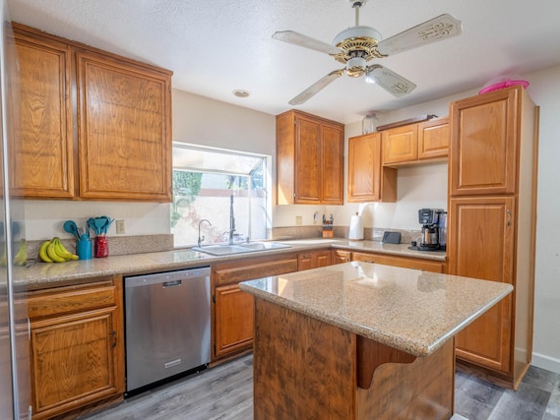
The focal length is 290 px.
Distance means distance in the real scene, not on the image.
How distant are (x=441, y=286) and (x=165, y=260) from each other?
5.96ft

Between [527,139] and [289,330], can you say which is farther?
[527,139]

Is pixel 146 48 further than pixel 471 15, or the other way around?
pixel 146 48

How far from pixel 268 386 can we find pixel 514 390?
1913mm

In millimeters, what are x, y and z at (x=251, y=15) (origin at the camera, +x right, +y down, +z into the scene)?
(-163, -1128, 1691)

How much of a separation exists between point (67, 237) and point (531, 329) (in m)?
3.75

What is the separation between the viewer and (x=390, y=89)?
171 centimetres

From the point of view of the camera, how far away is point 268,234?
353 centimetres

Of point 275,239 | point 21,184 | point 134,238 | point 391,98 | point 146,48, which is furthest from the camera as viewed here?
point 275,239

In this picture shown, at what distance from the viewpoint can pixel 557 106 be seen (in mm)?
2242

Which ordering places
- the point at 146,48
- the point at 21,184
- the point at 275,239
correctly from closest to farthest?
the point at 21,184, the point at 146,48, the point at 275,239

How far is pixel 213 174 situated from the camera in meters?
3.11

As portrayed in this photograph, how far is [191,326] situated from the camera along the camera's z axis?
7.27 feet

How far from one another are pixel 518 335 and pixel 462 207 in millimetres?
1027

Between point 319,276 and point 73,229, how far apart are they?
186cm

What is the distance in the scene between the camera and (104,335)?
6.10 ft

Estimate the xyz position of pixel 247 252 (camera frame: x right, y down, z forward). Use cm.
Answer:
(-28, 37, 255)

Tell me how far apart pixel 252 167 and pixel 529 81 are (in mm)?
2712

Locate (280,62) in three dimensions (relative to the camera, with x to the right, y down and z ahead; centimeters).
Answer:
(1, -112, 222)

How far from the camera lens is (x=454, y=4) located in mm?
1560

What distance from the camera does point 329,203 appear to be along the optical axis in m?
3.71

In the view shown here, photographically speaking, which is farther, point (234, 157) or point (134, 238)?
point (234, 157)

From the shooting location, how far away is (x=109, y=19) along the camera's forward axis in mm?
1756
